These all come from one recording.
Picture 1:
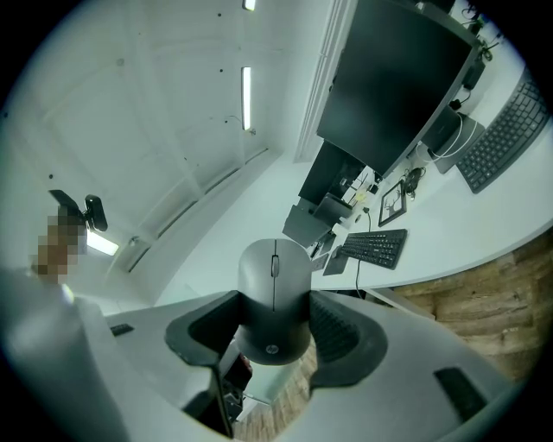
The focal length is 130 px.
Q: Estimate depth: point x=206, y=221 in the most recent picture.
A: 254 cm
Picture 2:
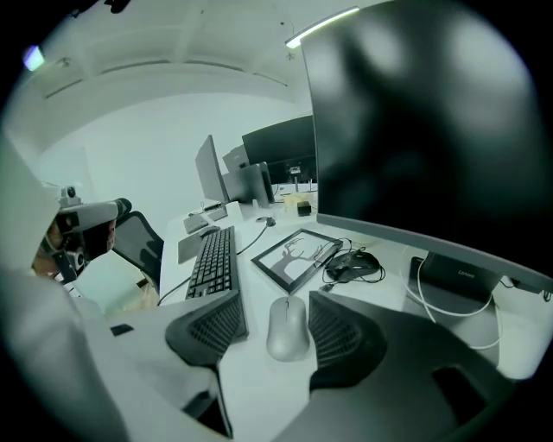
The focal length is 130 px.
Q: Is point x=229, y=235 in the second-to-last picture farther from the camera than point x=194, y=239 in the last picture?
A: Yes
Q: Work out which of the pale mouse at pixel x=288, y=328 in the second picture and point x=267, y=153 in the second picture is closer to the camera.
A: The pale mouse at pixel x=288, y=328 in the second picture
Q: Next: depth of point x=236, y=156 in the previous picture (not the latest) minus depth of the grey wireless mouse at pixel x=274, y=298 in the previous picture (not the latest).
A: 322 cm
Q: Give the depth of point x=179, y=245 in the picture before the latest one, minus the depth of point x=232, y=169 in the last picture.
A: 112 cm
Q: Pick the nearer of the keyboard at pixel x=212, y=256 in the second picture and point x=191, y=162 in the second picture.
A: The keyboard at pixel x=212, y=256 in the second picture
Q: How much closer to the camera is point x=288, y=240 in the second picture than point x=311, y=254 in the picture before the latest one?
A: 102 cm
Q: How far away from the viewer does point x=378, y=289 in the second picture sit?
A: 19 cm
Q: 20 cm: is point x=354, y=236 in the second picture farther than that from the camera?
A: Yes
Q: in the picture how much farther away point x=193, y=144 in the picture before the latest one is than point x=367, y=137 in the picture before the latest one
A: 173 cm
